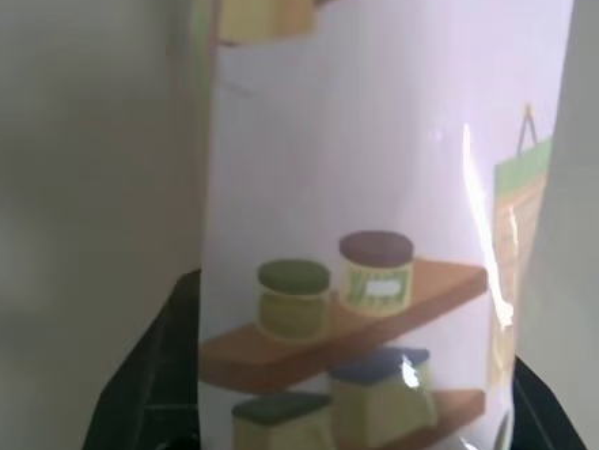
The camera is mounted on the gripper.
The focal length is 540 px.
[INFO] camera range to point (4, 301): 4.2 inches.
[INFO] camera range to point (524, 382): 2.8 inches.
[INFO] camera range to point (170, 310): 2.9 inches.
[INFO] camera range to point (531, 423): 2.6 inches.
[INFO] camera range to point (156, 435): 2.3 inches.
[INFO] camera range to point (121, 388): 2.5 inches.
